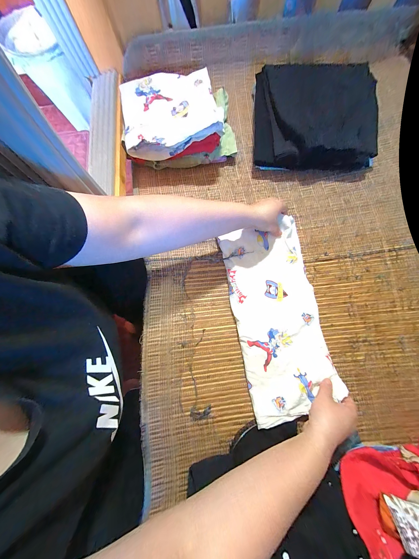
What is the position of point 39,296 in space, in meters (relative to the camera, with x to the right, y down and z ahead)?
(-0.154, 0.015, 0.167)

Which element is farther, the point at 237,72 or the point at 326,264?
the point at 237,72

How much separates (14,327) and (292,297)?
1.364ft

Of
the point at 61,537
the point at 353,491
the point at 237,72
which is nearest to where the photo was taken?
the point at 61,537

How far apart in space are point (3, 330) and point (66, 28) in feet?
1.979

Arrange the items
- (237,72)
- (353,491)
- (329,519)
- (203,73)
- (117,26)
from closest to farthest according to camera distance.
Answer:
(329,519), (353,491), (203,73), (237,72), (117,26)

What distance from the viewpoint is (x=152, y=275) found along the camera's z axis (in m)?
0.399

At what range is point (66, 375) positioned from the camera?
7.80 inches

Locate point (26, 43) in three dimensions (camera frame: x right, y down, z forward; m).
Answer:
(-0.728, -0.937, 0.731)

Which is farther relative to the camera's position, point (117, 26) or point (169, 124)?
point (117, 26)

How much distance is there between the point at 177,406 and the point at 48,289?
30.8 centimetres

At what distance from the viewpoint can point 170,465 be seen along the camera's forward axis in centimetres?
33.3

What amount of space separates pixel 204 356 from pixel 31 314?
11.37 inches

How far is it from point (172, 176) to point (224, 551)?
0.614m

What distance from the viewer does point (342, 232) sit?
422 mm

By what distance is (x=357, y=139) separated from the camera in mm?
387

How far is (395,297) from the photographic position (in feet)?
1.255

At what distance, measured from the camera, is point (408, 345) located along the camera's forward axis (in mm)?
364

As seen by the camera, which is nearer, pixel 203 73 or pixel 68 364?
pixel 68 364

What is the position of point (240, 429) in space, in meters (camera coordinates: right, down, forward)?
(0.060, 0.285, 0.352)

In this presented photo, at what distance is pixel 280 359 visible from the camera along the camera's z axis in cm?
36.9

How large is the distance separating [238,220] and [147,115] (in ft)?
1.013

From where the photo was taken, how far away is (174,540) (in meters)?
0.195
